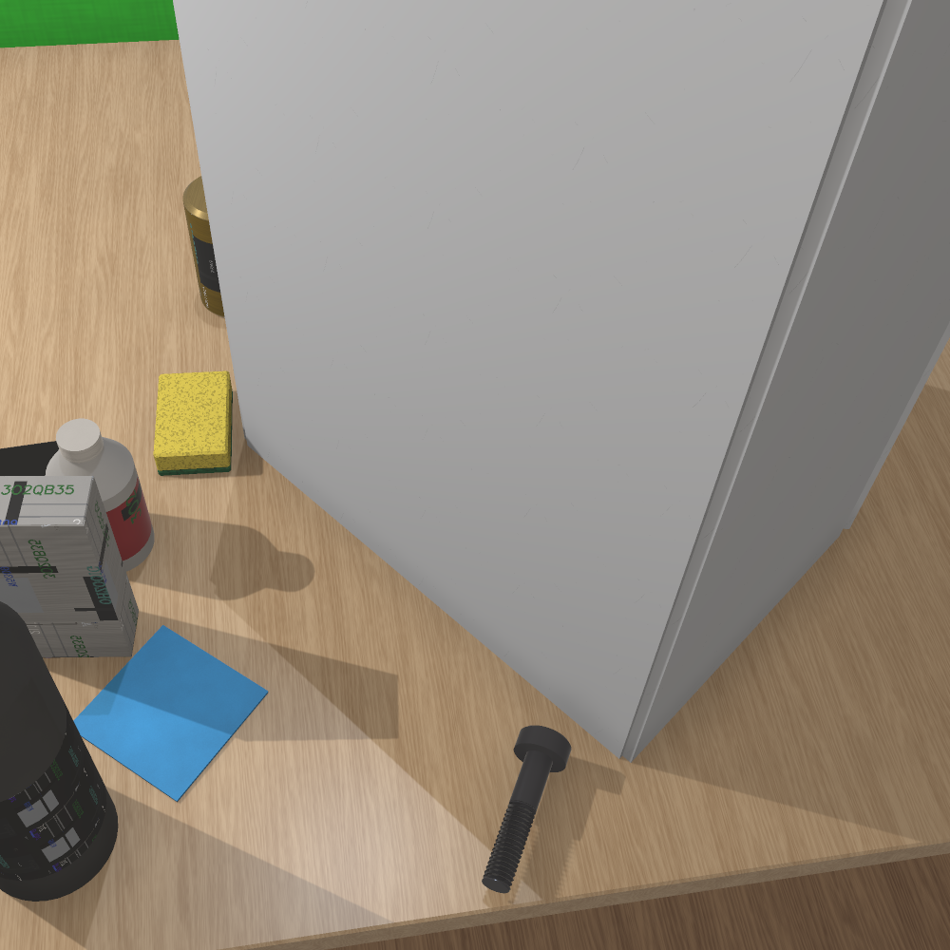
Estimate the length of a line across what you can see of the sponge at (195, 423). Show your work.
Actual span ≈ 6.1 cm
Edge pixels: (156, 423), (231, 423)
Apparent span = 231 - 156 = 75 px
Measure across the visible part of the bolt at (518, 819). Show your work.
Actual span ≈ 11.3 cm
Edge pixels: (495, 890), (549, 728)
Apparent span = sqrt((549 - 495)^2 + (890 - 728)^2) = 171 px
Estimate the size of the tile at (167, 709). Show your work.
Actual span ≈ 9.8 cm
Edge pixels: (122, 764), (212, 656)
Apparent span = sqrt((212 - 122)^2 + (764 - 656)^2) = 141 px
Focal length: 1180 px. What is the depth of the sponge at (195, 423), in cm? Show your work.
Distance = focal length * actual span / apparent span = 1180 * 6.1 / 75 = 96.0 cm
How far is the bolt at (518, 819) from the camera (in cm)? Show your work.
Distance = focal length * actual span / apparent span = 1180 * 11.3 / 171 = 78.0 cm
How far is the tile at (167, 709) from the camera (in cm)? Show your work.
Distance = focal length * actual span / apparent span = 1180 * 9.8 / 141 = 82.0 cm
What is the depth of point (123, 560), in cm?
90.3
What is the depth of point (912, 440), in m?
1.039
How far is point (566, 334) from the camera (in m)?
0.600
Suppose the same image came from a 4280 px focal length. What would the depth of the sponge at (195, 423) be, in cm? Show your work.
Distance = focal length * actual span / apparent span = 4280 * 6.1 / 75 = 348.1 cm
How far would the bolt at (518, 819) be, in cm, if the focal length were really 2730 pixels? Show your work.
Distance = focal length * actual span / apparent span = 2730 * 11.3 / 171 = 180.4 cm
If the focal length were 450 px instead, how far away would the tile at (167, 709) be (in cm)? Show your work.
Distance = focal length * actual span / apparent span = 450 * 9.8 / 141 = 31.3 cm
